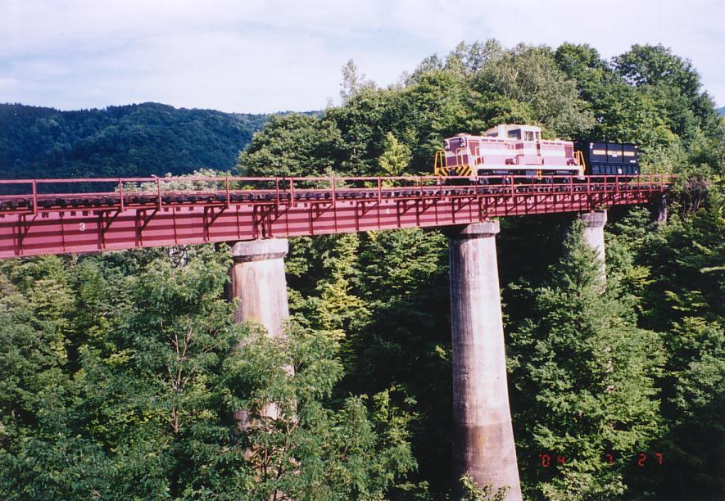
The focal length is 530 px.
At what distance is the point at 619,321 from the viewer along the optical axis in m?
26.2

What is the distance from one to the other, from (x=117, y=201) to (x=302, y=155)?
44.3m

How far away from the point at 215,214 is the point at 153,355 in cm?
515

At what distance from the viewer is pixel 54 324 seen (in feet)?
143

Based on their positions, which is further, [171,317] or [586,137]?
[586,137]

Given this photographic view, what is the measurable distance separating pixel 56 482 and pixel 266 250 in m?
8.90

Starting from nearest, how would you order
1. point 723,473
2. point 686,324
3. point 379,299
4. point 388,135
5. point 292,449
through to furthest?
point 292,449
point 723,473
point 686,324
point 379,299
point 388,135

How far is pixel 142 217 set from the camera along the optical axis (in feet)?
54.5

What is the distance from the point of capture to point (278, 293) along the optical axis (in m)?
18.4

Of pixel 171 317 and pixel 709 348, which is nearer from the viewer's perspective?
pixel 171 317

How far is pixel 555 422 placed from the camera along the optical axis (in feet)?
84.5

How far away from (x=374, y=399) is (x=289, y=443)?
17.6 meters

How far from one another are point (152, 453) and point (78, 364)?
3510 centimetres

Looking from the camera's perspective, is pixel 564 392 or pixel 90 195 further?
pixel 564 392

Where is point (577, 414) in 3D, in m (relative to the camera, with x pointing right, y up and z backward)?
(10.27, -7.83, -25.36)

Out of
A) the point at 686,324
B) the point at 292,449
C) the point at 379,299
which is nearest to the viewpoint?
the point at 292,449

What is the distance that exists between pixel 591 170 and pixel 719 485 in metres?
24.1

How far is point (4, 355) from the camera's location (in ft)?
125

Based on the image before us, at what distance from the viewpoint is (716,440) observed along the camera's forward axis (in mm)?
23906

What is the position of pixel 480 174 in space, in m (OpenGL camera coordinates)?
(7.54, 4.84, -34.00)

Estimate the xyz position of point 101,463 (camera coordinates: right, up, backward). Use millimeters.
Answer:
(-6534, -5353, -13344)

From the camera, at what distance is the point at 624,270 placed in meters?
34.7

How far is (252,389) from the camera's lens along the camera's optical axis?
13859mm
